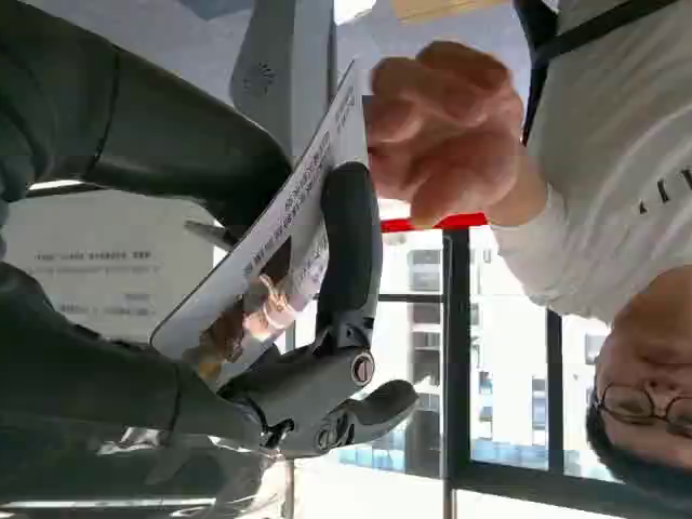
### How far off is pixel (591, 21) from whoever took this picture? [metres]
It's about 0.687 m away.

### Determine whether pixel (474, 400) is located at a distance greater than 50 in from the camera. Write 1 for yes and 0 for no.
1

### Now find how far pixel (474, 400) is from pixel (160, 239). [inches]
Somewhere around 78.4 in.

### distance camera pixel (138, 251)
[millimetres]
Estimated at 2553 mm.

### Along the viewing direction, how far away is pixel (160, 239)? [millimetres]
Depth: 2504 mm.

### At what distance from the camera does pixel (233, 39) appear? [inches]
Estimated at 72.5 in.

